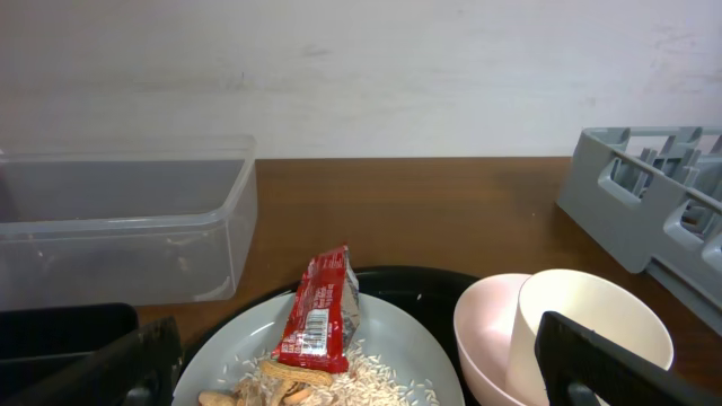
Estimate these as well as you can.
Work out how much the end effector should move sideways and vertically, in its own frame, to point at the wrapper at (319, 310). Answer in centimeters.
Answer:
3.0 centimeters left, 11.7 centimeters down
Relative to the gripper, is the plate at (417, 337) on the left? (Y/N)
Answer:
N
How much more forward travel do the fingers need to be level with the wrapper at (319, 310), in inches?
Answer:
about 5.4 inches
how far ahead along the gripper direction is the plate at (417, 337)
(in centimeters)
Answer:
about 13.7 centimeters
